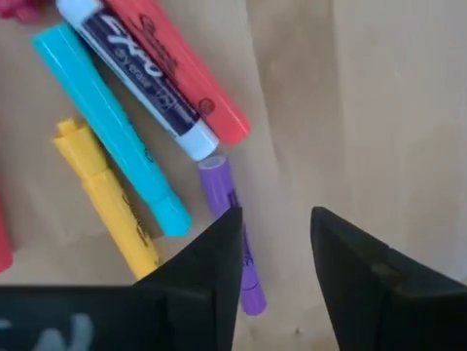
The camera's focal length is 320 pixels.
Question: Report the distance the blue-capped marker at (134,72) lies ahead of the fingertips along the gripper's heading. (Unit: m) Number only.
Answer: 0.046

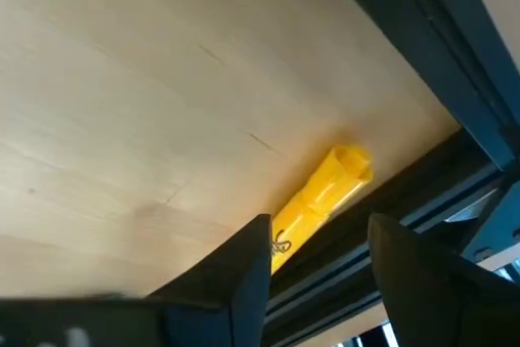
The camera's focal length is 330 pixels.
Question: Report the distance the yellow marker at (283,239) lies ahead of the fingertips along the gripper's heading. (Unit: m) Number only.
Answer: 0.023

